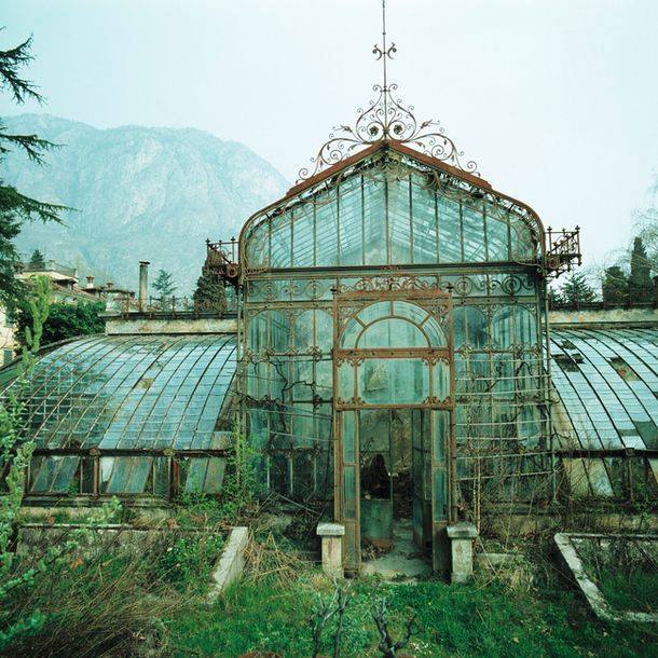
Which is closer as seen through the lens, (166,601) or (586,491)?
(166,601)

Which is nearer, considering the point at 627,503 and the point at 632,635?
the point at 632,635

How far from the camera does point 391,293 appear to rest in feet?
36.9

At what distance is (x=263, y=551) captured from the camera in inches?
424

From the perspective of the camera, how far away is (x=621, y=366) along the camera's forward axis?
1490 cm

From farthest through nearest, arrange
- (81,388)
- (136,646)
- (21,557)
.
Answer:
(81,388)
(21,557)
(136,646)

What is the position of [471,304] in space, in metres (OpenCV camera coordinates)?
(3.28, -0.56, 12.67)

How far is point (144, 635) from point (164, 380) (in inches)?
345

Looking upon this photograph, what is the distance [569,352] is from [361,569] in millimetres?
8738

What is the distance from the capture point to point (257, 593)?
9586 mm

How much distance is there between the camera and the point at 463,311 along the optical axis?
12758 mm

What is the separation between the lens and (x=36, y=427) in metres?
14.0

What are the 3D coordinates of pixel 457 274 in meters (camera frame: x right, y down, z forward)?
(2.98, -1.26, 12.77)

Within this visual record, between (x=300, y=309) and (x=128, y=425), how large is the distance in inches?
210

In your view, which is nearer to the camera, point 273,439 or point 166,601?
point 166,601

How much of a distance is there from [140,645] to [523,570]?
650 cm

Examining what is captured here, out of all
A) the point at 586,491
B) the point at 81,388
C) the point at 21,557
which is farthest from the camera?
the point at 81,388

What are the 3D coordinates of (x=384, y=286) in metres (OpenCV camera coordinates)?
(1.26, -0.96, 12.49)

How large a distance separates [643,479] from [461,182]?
7.81m

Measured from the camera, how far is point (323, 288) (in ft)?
42.4

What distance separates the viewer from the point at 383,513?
41.1 feet

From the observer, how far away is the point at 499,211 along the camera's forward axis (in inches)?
506

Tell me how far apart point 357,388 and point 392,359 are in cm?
152
